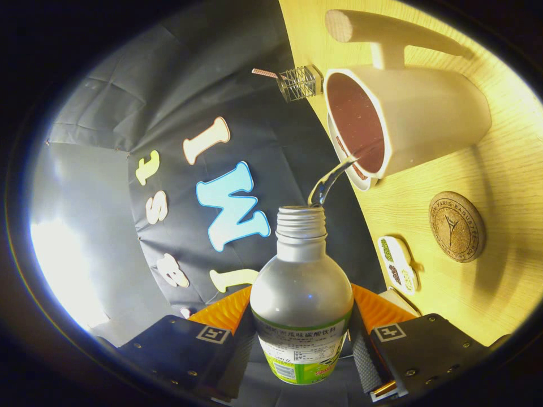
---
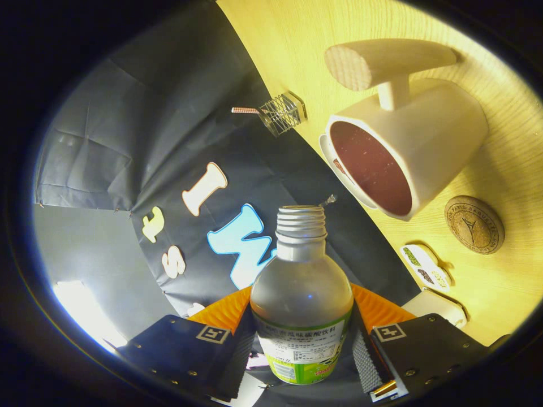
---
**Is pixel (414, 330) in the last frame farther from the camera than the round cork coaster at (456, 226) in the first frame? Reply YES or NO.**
NO

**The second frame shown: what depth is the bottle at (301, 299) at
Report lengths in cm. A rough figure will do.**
8 cm

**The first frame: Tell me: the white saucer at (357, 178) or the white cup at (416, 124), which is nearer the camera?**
the white cup

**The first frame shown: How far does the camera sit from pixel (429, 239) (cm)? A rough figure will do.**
21 cm

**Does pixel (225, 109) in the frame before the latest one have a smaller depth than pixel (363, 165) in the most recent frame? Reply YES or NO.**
NO

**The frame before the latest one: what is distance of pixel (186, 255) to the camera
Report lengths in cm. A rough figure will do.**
83 cm

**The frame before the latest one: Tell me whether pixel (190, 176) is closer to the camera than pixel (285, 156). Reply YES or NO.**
NO

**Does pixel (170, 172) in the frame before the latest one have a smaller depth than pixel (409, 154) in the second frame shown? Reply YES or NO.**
NO

